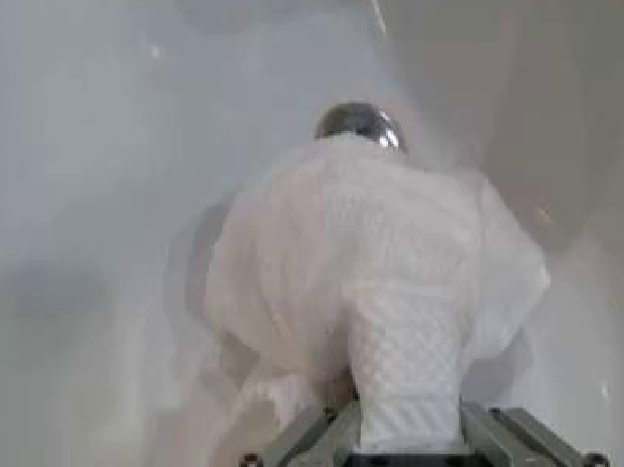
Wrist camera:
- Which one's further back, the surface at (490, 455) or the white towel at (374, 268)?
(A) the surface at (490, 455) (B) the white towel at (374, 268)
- (B) the white towel at (374, 268)
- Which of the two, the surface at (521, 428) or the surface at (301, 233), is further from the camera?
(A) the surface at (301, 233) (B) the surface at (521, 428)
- (A) the surface at (301, 233)
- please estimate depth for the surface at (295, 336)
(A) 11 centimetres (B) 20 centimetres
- (B) 20 centimetres
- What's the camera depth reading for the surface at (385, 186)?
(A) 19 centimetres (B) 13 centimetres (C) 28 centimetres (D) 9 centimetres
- (A) 19 centimetres
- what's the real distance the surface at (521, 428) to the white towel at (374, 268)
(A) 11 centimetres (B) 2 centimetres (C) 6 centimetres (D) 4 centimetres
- (C) 6 centimetres
